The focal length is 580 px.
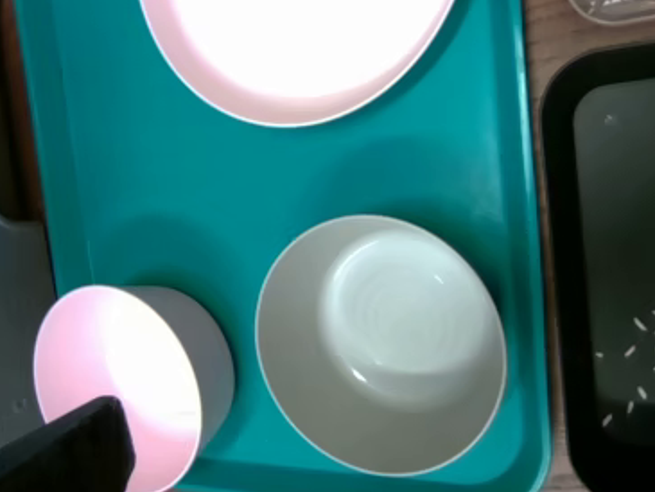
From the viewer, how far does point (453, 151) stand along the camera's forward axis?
279 millimetres

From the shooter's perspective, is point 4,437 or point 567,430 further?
point 4,437

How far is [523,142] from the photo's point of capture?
25.5cm

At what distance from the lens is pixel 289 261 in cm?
28.8

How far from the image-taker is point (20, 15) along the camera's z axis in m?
0.379

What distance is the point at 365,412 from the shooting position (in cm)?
30.6

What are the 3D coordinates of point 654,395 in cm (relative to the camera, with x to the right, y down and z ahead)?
(15.0, 6.9, 25.3)

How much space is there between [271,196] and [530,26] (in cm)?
16.3

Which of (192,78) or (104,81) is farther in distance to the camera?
(104,81)

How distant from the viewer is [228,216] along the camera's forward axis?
34.7 centimetres

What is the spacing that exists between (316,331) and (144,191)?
0.145 metres

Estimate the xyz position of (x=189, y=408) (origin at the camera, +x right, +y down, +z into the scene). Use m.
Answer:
(-0.081, 0.097, 0.369)

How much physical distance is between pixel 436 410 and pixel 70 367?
227mm

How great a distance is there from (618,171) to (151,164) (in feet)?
0.872

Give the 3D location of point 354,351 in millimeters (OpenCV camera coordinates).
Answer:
(16, 56, 316)

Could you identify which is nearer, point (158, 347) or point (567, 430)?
point (567, 430)

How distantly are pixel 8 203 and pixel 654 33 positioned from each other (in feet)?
1.299

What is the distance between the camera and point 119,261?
0.392 meters

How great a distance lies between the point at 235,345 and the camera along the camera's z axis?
36.0 cm

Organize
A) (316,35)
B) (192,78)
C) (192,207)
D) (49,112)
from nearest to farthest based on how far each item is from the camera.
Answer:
1. (316,35)
2. (192,78)
3. (192,207)
4. (49,112)

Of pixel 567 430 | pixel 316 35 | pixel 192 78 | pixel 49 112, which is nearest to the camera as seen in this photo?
pixel 567 430

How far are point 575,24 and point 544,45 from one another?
0.052 feet

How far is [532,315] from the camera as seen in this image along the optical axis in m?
0.270
